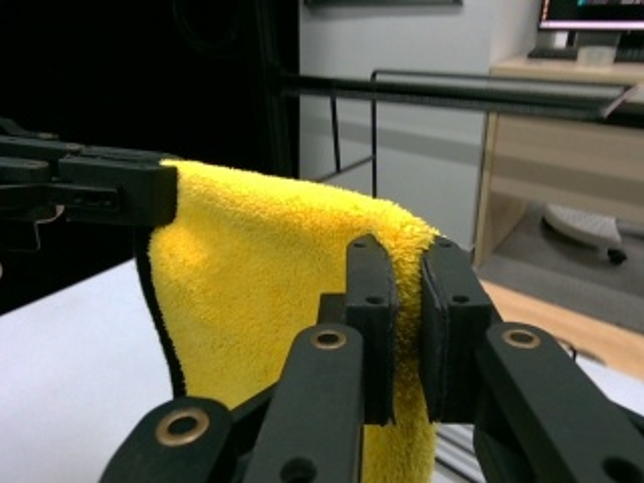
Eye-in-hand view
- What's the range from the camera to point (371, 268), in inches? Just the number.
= 3.5
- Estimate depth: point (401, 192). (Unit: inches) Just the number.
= 67.7
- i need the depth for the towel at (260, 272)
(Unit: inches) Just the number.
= 6.5
